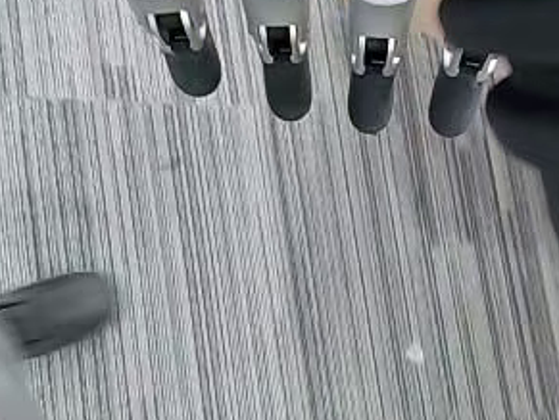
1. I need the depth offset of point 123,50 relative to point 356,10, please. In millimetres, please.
The gap is 542 millimetres.
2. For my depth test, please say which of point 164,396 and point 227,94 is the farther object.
I'd go with point 227,94.
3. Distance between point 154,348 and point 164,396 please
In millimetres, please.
Roughly 50 millimetres in a straight line.
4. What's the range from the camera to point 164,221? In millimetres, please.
I'd estimate 658 millimetres.
